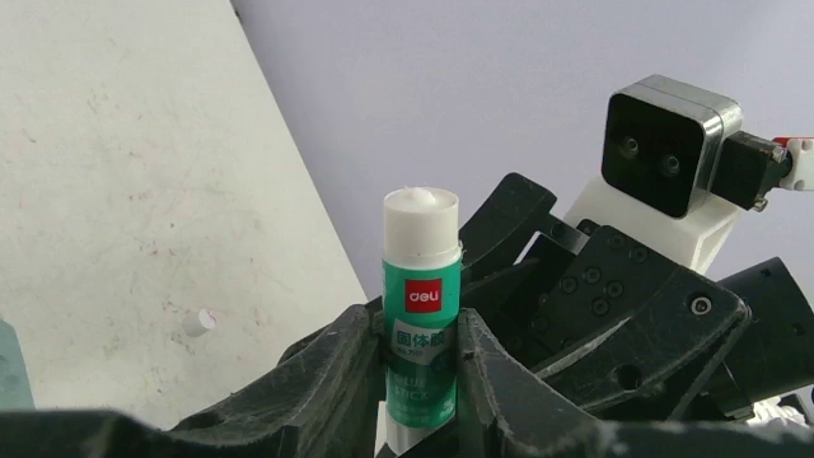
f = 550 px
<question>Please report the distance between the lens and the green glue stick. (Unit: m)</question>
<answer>0.125</answer>
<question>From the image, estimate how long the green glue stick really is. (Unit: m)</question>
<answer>0.065</answer>
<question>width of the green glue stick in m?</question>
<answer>0.017</answer>
